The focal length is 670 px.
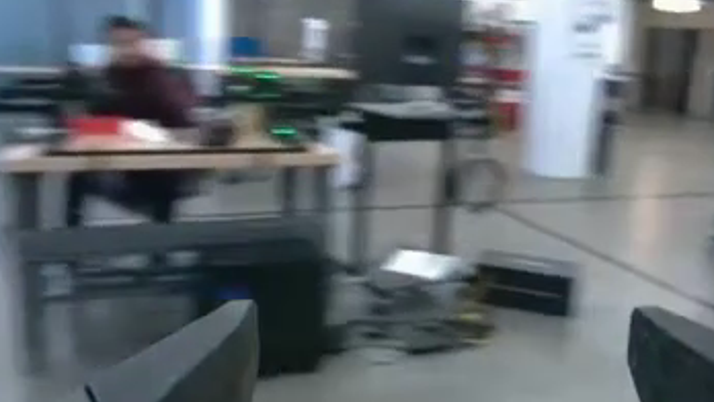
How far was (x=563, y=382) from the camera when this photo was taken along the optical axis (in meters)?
2.594

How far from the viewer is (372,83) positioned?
2.974 meters

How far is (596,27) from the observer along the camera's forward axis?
5.363m

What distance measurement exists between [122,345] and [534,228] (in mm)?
2911

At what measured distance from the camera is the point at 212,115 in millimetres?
2931

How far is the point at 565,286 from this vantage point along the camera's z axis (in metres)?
3.201

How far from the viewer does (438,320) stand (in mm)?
3139

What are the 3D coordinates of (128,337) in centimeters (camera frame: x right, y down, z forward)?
(-95.3, 57.2, 280.2)

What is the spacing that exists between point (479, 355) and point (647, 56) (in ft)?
13.814

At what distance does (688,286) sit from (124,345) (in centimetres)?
294.7

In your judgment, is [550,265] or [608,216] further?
[608,216]

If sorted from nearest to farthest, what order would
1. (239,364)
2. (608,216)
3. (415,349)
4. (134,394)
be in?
(134,394) → (239,364) → (415,349) → (608,216)

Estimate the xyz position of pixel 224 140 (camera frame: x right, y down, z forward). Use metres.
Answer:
(-0.554, -0.253, 2.835)

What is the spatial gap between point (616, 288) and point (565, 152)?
221.9 cm

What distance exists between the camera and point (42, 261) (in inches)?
90.07

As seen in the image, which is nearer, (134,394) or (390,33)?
(134,394)

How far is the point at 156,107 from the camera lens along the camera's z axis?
2955 millimetres

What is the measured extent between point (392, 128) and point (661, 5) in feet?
13.046

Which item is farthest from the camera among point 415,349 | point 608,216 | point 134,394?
point 608,216

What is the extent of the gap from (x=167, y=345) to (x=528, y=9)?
19.037ft

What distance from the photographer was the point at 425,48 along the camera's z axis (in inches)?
121.43

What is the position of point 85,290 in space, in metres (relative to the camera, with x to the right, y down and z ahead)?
(-1.063, 0.352, 2.638)
